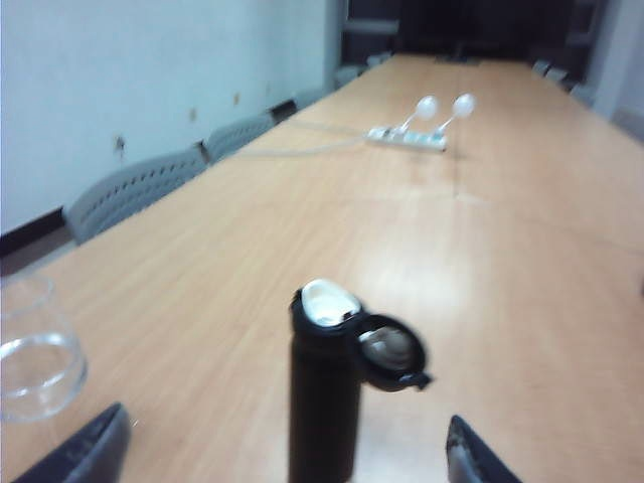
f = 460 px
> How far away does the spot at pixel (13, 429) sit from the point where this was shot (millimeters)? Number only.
496
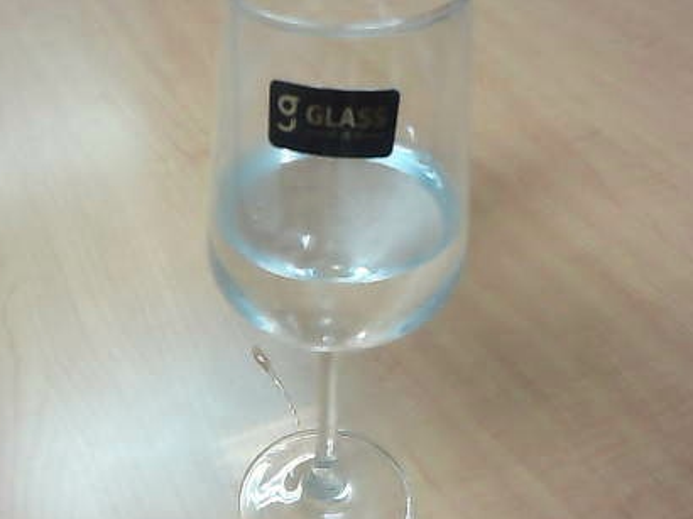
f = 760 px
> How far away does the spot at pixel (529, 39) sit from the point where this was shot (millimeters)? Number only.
693
